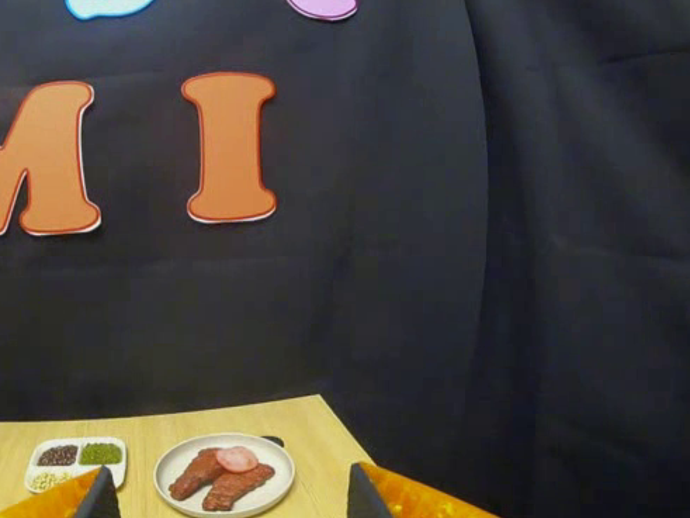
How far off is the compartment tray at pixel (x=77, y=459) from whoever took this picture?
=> Depth: 54.4 cm.
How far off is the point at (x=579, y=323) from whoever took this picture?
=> Depth: 74.9 cm.
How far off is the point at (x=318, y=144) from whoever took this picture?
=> Depth: 82.2 cm.
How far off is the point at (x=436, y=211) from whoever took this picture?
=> Depth: 87.6 cm.
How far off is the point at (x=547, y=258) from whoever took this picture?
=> Depth: 80.8 cm.
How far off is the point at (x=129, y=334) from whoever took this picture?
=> Depth: 76.4 cm.
